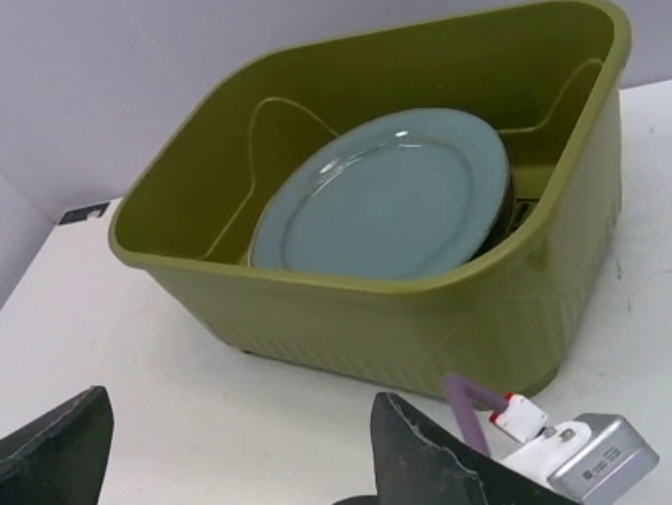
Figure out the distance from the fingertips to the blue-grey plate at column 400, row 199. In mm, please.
393 mm
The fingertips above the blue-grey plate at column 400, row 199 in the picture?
no
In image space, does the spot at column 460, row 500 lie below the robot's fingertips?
yes
